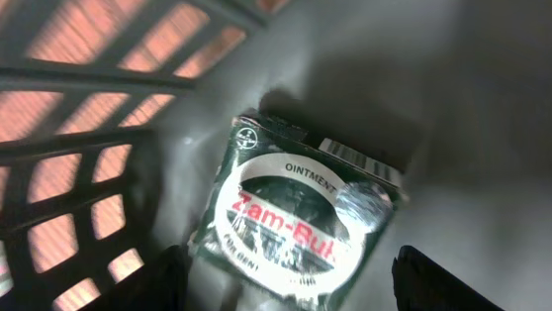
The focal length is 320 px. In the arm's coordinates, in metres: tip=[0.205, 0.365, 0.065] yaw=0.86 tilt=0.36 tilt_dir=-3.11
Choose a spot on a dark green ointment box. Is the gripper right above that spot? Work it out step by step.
Dark green ointment box: pixel (306, 198)
Where the gripper would land: (299, 233)
Gap right in the image ≈ 0.002 m
Gap up in the image ≈ 0.013 m
Image right, in the arm's axes = (cos(yaw), sin(yaw)) = (cos(0.86), sin(0.86)) = (0.652, 0.758)
Image up, in the arm's axes = (-sin(yaw), cos(yaw)) = (-0.758, 0.652)
Move = gap right × image right + gap up × image up = 0.002 × (0.652, 0.758) + 0.013 × (-0.758, 0.652) = (-0.009, 0.010) m
New position = tip + move = (0.205, 0.365) + (-0.009, 0.010) = (0.196, 0.375) m
Length of the move = √((-0.009)² + 0.010²) = 0.013 m
Lined up (within 0.02 m)? 0.013 < 0.02, so yes
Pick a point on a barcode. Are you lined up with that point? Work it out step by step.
Barcode: pixel (374, 166)
Where the gripper would land: (299, 233)
Gap right in the image ≈ 0.024 m
Gap up in the image ≈ 0.024 m
Image right, in the arm's axes = (cos(yaw), sin(yaw)) = (cos(0.86), sin(0.86)) = (0.652, 0.758)
Image up, in the arm's axes = (-sin(yaw), cos(yaw)) = (-0.758, 0.652)
Move = gap right × image right + gap up × image up = 0.024 × (0.652, 0.758) + 0.024 × (-0.758, 0.652) = (-0.003, 0.034) m
New position = tip + move = (0.205, 0.365) + (-0.003, 0.034) = (0.202, 0.399) m
Length of the move = √((-0.003)² + 0.034²) = 0.034 m
Lined up (within 0.02 m)? 0.034 ≥ 0.02, so no
